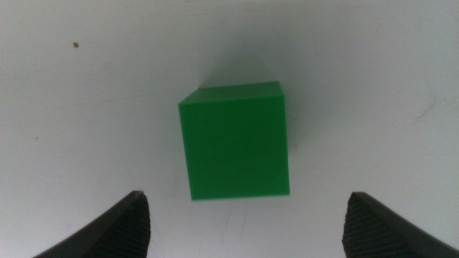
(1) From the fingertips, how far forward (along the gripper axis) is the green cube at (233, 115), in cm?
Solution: 3.4 cm.
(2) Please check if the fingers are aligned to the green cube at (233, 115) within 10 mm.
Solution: Nope.
